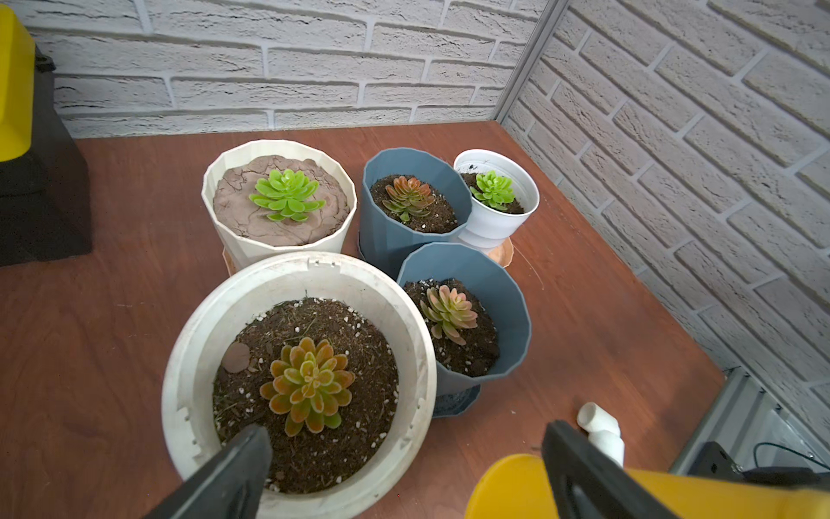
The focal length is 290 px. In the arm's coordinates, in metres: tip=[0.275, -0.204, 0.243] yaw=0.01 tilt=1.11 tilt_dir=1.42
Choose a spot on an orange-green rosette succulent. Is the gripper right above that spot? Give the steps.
Orange-green rosette succulent: at (308, 386)
Going straight down, the gripper lands at: (347, 463)
Gap right in the picture ≈ -0.036 m
Gap up in the picture ≈ 0.041 m
Picture right, in the arm's axes = (cos(yaw), sin(yaw)) = (cos(0.01), sin(0.01)) = (1.000, 0.010)
Picture up, in the arm's axes = (-sin(yaw), cos(yaw)) = (-0.010, 1.000)
Move = gap right · picture right + gap up · picture up = -0.036 · (1.000, 0.010) + 0.041 · (-0.010, 1.000) = (-0.036, 0.041) m
Target = tip + move = (0.275, -0.204) + (-0.036, 0.041) = (0.239, -0.163) m
Length of the move = √((-0.036)² + 0.041²) = 0.055 m
Lined up (within 0.02 m)? 0.055 ≥ 0.02, so no
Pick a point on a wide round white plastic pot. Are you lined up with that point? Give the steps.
Wide round white plastic pot: at (197, 342)
Going straight down, the gripper lands at: (347, 463)
Gap right in the picture ≈ -0.106 m
Gap up in the picture ≈ 0.057 m
Picture right, in the arm's axes = (cos(yaw), sin(yaw)) = (cos(0.01), sin(0.01)) = (1.000, 0.010)
Picture up, in the arm's axes = (-sin(yaw), cos(yaw)) = (-0.010, 1.000)
Move = gap right · picture right + gap up · picture up = -0.106 · (1.000, 0.010) + 0.057 · (-0.010, 1.000) = (-0.107, 0.056) m
Target = tip + move = (0.275, -0.204) + (-0.107, 0.056) = (0.168, -0.148) m
Length of the move = √((-0.107)² + 0.056²) = 0.121 m
Lined up (within 0.02 m)? 0.121 ≥ 0.02, so no
